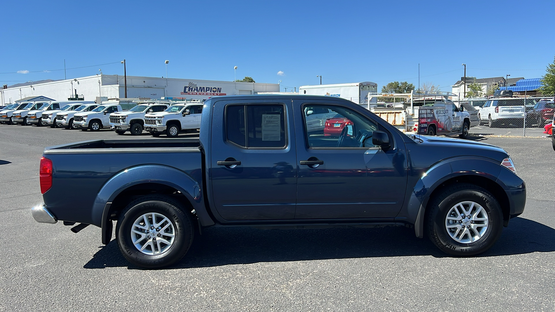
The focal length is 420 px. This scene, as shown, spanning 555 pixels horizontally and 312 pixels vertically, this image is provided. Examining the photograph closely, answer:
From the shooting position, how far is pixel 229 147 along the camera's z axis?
176 inches

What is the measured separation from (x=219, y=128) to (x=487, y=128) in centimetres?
2544

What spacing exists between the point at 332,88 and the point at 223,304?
28534 mm

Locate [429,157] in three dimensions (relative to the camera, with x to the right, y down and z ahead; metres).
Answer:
(1.66, 0.02, 4.57)

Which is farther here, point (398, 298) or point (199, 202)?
point (199, 202)

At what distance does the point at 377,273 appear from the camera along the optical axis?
4.24 metres

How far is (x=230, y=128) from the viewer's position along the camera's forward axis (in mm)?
4555

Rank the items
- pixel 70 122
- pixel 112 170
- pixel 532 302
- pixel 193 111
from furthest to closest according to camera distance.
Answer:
pixel 70 122 → pixel 193 111 → pixel 112 170 → pixel 532 302

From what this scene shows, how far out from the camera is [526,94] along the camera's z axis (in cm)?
5319

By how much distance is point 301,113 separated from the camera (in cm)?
460

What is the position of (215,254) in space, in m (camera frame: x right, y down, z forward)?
(-0.72, 1.14, 4.87)

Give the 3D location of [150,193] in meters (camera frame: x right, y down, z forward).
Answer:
(-1.39, 0.42, 4.59)

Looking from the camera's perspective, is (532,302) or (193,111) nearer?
(532,302)

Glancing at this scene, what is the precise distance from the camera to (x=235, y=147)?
14.7ft

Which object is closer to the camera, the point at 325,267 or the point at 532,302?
the point at 532,302

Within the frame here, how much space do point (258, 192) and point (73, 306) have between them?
198cm

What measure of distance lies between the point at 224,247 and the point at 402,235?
2305 mm

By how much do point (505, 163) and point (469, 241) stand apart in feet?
3.20

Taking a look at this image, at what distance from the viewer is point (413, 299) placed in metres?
3.65

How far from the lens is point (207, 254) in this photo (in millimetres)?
4863

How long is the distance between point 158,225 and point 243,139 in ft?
4.18

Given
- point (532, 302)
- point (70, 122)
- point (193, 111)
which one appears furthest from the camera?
point (70, 122)

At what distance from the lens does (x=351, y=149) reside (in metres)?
4.55
